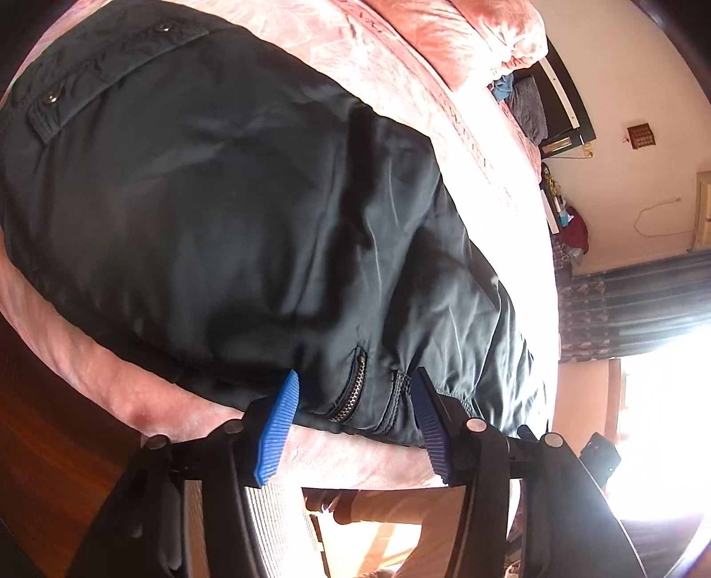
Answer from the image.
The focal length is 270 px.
* **pixel [246, 175] observed depth:** 11.2 cm
* **pixel [425, 531] z-depth:** 34.9 cm
* **pixel [308, 431] distance from viewpoint:** 13.4 cm
* **pixel [279, 186] z distance from camera:** 12.4 cm
* **nearer of pixel [465, 389] and pixel [333, 376]:** pixel [333, 376]
* **pixel [518, 224] distance from viewpoint:** 55.8 cm
